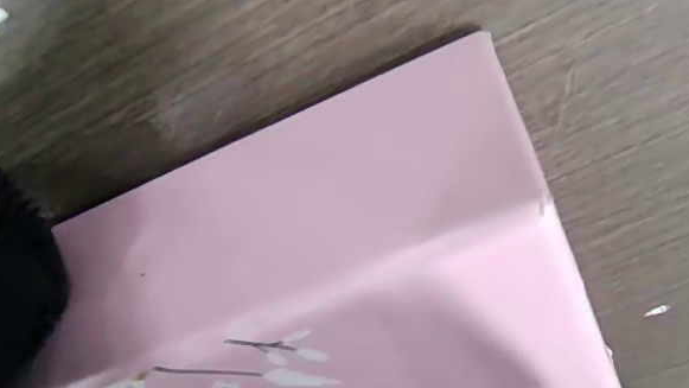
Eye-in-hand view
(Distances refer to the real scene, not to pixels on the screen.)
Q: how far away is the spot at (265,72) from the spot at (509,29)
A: roughly 3.2 centimeters
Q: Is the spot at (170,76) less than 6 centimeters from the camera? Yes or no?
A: no
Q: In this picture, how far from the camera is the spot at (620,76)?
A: I'd say 9.0 centimeters.
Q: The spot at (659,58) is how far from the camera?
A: 8.8 centimeters, roughly.
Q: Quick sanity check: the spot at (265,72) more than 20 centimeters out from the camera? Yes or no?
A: no
